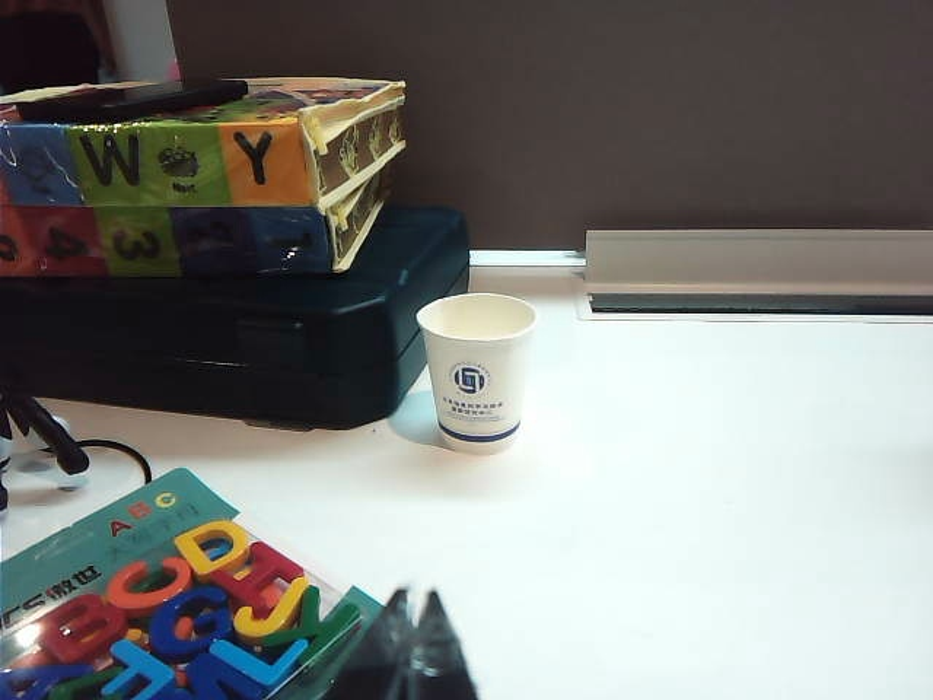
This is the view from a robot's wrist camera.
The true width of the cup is 6 centimetres.
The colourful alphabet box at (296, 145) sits 40 centimetres from the camera.
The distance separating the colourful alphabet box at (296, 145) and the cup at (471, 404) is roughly 19 centimetres.
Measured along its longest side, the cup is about 10 centimetres.
